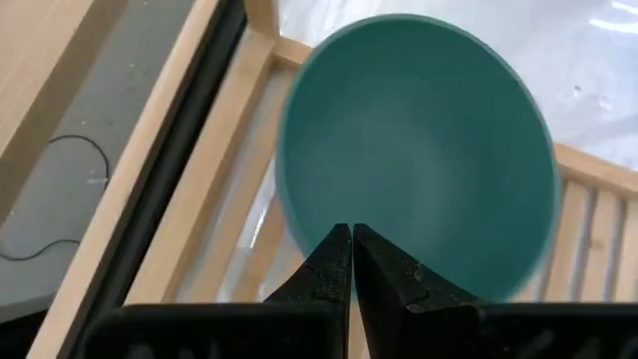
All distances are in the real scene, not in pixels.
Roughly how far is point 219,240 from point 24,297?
1178 mm

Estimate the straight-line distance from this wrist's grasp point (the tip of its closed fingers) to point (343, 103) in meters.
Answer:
0.085

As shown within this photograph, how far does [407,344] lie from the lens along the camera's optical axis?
0.057m

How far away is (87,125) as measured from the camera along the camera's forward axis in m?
1.097

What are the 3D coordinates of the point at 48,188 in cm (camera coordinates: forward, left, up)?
(104.5, 89.6, -1.9)

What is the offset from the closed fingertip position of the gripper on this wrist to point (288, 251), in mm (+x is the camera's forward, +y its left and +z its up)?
(112, 33, -28)

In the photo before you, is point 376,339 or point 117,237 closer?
point 376,339

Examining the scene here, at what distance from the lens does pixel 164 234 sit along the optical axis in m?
0.192

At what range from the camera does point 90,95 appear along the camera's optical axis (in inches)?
43.98

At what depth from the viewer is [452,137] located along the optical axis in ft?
0.610

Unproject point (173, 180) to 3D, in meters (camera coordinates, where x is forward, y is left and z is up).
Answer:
(0.212, 0.098, 0.001)

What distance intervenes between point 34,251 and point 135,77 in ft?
2.152

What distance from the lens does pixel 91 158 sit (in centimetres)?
107.6

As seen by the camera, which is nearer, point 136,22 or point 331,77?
point 331,77

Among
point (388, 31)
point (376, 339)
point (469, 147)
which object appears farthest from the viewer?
point (469, 147)

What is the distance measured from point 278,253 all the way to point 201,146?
0.088m

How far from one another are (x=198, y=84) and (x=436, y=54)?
15.5cm

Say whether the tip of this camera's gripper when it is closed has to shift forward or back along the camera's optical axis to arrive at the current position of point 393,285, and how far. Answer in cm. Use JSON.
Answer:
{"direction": "back", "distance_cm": 4.5}

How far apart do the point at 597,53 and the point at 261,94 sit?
0.303 meters

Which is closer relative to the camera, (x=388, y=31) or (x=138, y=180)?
(x=388, y=31)

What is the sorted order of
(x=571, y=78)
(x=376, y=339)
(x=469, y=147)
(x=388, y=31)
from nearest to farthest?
(x=376, y=339) < (x=388, y=31) < (x=469, y=147) < (x=571, y=78)

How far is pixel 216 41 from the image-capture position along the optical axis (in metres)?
0.233

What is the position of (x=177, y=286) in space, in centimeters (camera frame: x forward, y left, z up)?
(20.4, 9.2, -6.6)

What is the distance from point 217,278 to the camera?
213 millimetres

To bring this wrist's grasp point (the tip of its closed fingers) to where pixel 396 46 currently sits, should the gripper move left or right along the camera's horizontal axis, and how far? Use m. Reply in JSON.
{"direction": "right", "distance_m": 0.028}

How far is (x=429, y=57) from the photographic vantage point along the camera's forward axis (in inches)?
6.67
